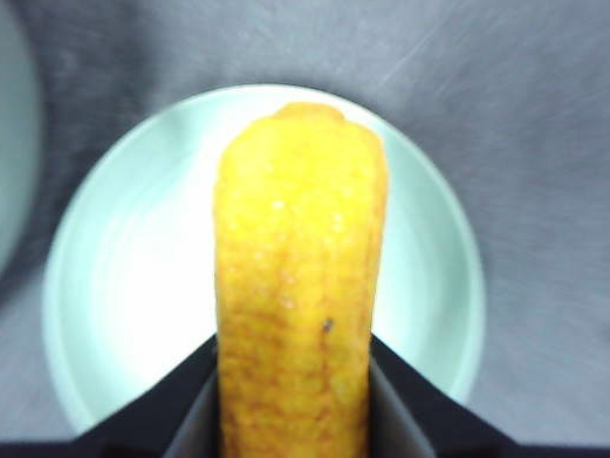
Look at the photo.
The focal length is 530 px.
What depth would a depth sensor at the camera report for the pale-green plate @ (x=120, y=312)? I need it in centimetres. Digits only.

26.4

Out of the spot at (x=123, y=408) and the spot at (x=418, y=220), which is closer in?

spot at (x=123, y=408)

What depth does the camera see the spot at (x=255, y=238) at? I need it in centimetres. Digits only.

8.9

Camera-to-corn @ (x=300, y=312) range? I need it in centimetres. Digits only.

8.8

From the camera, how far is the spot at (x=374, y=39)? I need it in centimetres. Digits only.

29.1

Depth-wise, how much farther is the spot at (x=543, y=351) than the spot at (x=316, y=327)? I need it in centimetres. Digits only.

17.9

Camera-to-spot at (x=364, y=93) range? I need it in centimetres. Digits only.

28.6

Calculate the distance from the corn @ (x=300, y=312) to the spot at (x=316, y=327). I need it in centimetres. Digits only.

0.4

